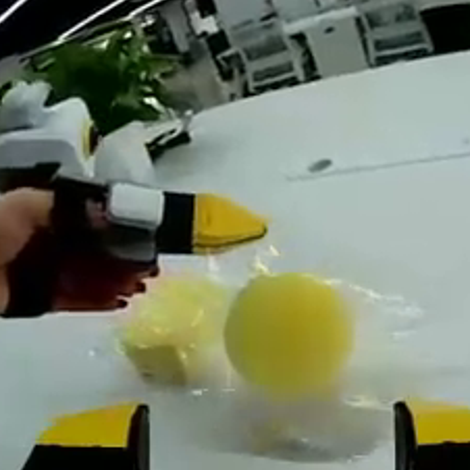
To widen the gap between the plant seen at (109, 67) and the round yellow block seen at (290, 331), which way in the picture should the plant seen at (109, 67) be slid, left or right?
left
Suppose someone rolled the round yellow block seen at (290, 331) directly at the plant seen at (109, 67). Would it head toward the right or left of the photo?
left
